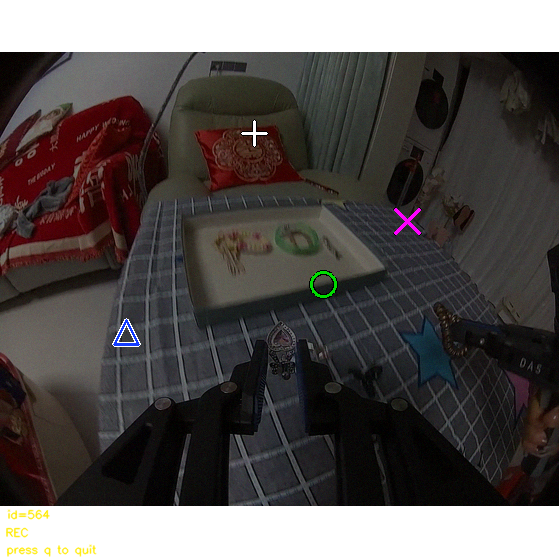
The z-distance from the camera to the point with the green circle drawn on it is 10.3 inches.
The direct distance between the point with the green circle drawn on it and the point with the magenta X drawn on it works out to 20.4 inches.
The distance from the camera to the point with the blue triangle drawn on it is 8.1 inches.
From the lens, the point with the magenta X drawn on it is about 22.7 inches away.
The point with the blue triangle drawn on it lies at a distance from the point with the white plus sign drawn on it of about 39.2 inches.
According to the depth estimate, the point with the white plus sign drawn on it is 31.8 inches from the camera.
